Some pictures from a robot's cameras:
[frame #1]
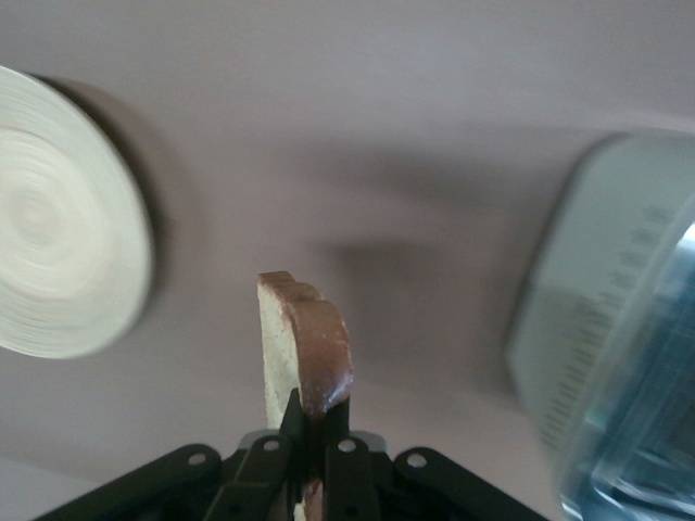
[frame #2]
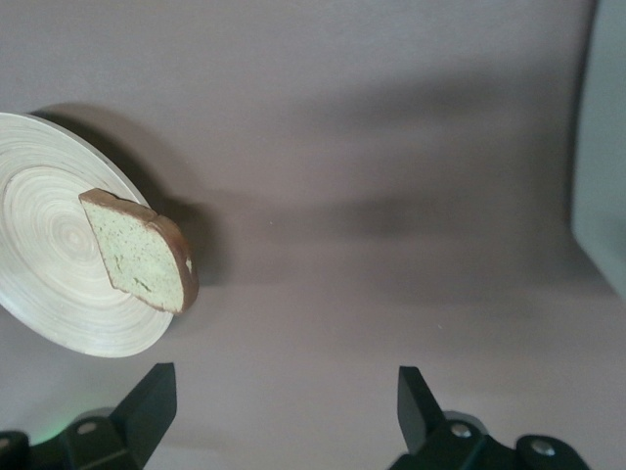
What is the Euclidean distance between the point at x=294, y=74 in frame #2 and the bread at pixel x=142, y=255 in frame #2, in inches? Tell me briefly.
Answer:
Roughly 8.6 in.
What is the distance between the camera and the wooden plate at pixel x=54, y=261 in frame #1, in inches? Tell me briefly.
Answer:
18.1 in or so.
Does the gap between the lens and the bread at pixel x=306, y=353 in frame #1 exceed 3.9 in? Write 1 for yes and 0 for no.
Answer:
1
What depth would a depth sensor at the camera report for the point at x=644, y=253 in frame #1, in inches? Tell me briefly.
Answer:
About 8.9 in.
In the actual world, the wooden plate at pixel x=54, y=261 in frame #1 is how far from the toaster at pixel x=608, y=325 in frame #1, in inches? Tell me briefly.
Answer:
roughly 20.7 in
